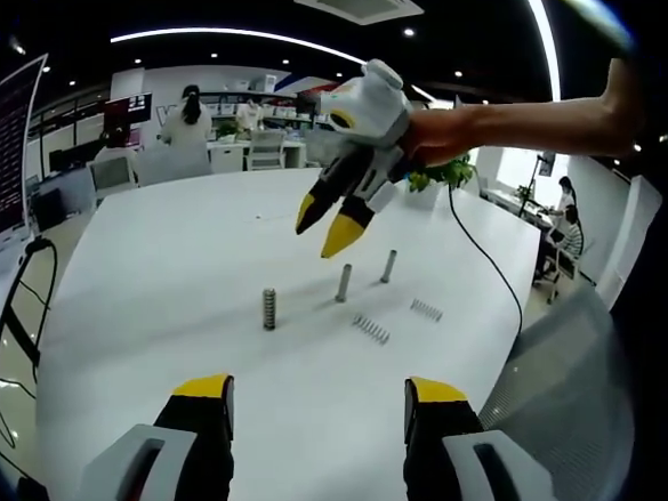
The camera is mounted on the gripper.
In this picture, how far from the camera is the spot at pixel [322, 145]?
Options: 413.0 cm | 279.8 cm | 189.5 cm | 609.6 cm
279.8 cm

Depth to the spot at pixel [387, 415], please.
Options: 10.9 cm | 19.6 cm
19.6 cm

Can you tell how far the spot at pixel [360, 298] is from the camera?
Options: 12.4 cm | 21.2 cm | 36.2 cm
36.2 cm

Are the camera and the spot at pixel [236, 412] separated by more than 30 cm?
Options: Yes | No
No

